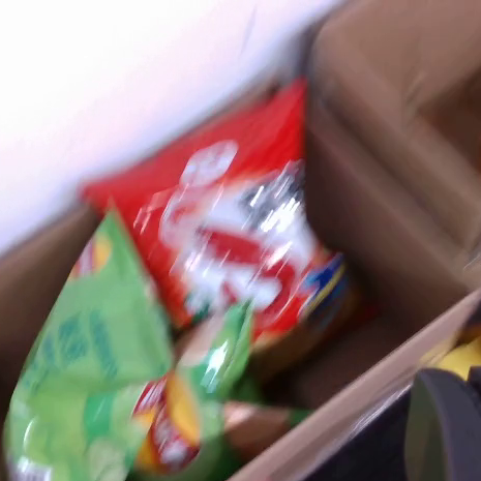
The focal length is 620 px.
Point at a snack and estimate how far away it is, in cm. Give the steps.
Position in the image: (212, 207)
Edge pixels: (191, 134), (286, 333)
Size in the image = √((286 - 191)² + (333 - 134)²) = 221 px
Real size ≈ 15.8 cm
Depth = focal length · real size / size in the image = 620 · 15.8 / 221 = 44.3 cm
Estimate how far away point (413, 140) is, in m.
0.384
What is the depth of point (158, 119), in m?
0.431
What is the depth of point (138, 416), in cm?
39.2
